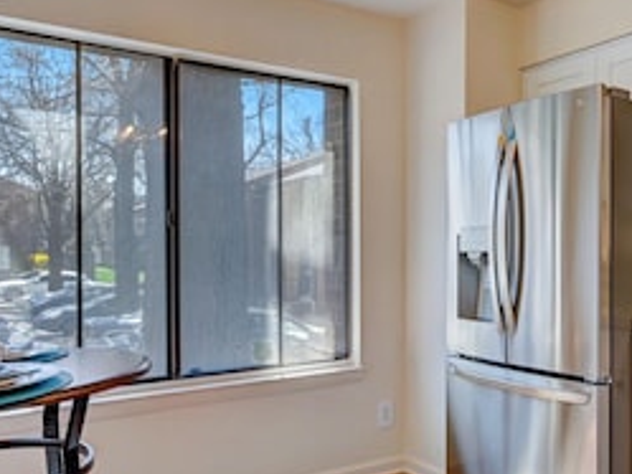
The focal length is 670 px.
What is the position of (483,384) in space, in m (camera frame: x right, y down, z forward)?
(0.77, 0.67, 2.95)

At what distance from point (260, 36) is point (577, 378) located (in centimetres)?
225

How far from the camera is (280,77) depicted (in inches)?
143

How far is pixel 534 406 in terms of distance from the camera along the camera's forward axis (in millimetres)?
2659

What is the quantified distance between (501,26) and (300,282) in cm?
174

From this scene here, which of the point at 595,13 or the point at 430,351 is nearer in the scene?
the point at 595,13

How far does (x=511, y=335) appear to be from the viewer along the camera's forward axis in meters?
2.79

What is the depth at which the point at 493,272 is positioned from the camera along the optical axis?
2.89 meters

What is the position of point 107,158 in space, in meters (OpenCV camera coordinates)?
(-0.87, -0.34, 3.24)

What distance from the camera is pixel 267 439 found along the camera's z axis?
3465mm

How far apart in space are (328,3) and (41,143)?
61.3 inches

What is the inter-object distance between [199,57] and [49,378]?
2.15 metres

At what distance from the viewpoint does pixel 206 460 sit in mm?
3318

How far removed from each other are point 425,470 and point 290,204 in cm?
162

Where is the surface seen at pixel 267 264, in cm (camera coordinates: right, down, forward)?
(-21, 15, 358)

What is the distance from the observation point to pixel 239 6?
11.4ft

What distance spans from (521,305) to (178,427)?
5.45ft

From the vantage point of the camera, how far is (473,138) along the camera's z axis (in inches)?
121

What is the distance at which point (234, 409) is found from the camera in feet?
11.1

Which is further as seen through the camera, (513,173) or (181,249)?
(181,249)
